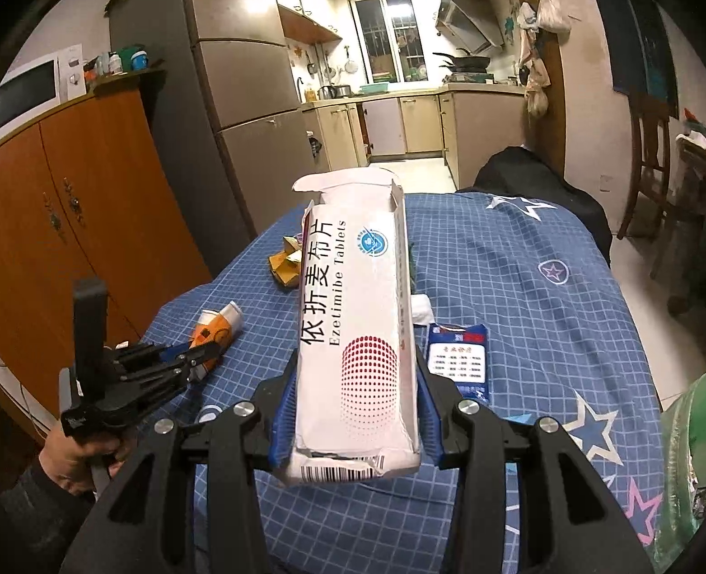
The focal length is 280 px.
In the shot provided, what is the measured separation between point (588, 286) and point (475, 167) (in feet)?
4.75

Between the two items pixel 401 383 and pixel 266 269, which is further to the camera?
pixel 266 269

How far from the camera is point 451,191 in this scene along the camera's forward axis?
1.88 m

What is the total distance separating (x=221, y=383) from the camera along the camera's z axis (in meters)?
0.24

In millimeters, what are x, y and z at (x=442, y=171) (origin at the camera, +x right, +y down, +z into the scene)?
(823, -1069, 2305)

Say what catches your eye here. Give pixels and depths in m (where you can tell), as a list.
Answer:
- green bag [689, 443]
- long white tablet box [359, 316]: 0.090 m
- orange carton [219, 325]: 0.270 m

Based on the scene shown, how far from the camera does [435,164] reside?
249.5cm

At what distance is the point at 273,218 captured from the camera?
103.1cm

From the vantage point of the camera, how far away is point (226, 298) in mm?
358

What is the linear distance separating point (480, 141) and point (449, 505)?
1.66 m

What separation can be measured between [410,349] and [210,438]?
68mm

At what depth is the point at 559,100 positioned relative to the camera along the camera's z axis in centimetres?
80.8

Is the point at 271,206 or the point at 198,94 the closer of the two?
the point at 198,94

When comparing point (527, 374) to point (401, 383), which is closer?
point (401, 383)

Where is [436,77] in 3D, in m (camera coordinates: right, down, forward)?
(0.960, -2.446, 2.445)

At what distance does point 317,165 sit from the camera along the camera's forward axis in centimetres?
154.7

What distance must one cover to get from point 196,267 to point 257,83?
752 millimetres

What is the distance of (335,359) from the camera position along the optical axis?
87 mm
